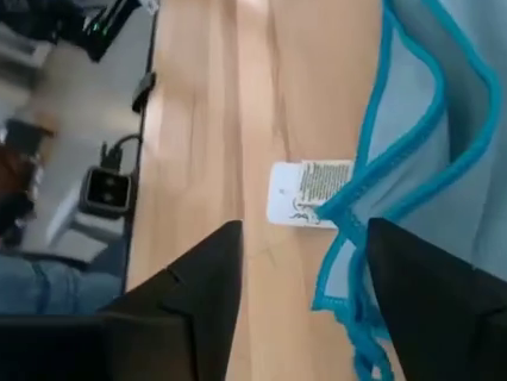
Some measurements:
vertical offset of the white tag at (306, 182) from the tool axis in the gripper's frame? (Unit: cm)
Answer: Down: 3.0 cm.
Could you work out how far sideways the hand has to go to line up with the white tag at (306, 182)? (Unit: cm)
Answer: Right: 1.2 cm.
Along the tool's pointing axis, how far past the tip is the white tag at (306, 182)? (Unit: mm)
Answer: Roughly 111 mm.
